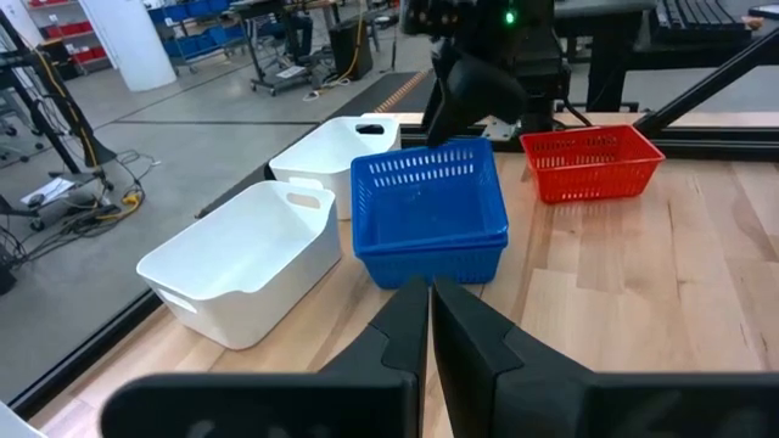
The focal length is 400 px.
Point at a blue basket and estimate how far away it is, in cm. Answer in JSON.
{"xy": [429, 206], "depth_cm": 46.1}
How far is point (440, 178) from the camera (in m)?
0.448
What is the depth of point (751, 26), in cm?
75.9
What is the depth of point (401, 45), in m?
4.936
